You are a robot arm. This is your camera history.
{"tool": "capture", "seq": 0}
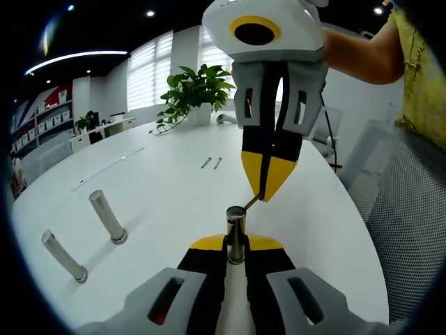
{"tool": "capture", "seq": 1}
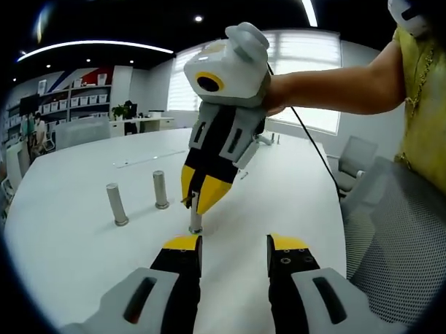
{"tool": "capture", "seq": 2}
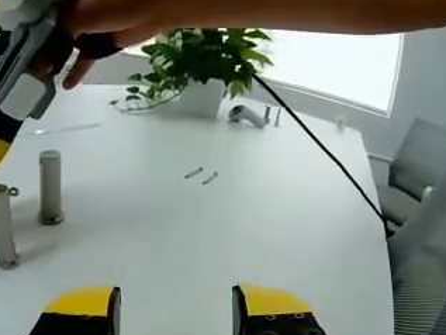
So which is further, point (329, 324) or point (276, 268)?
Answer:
point (276, 268)
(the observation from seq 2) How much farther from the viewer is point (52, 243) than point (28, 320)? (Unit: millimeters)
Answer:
75 millimeters
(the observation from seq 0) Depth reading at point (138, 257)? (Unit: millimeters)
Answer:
110 millimeters
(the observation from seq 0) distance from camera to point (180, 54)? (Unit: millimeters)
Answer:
2058 millimeters
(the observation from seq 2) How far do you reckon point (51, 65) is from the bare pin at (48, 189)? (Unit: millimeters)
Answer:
115 millimeters
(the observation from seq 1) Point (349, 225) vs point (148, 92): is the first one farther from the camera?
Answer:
no
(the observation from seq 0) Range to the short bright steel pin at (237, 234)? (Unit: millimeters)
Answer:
103 millimeters
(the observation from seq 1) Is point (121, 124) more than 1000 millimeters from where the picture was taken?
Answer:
yes
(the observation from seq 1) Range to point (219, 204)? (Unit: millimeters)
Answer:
280 millimeters
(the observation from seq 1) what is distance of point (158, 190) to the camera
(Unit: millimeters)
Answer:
240 millimeters
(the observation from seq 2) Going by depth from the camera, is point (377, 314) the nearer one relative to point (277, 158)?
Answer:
yes
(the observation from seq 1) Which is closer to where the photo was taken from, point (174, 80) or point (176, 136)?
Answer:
point (176, 136)
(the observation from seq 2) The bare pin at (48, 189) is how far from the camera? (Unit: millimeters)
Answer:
223 millimeters
